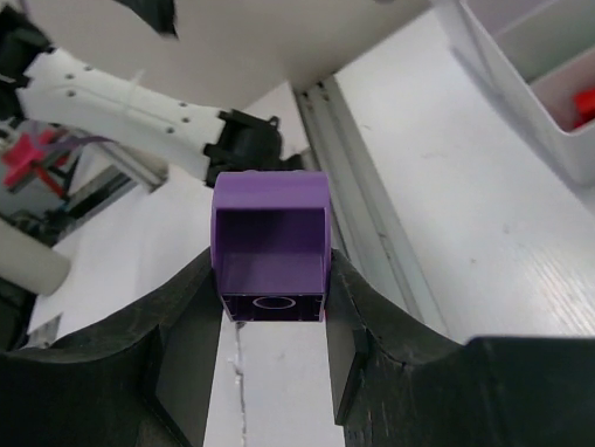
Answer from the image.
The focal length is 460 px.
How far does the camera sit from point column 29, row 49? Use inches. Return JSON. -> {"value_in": 17.0}
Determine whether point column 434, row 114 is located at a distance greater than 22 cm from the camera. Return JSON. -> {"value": true}
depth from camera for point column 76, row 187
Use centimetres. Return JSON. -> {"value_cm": 105.7}
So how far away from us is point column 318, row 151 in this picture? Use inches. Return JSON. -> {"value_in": 24.7}
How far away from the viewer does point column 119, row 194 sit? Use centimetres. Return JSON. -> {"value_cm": 90.8}
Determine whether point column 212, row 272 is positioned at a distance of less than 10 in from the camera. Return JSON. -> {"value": true}
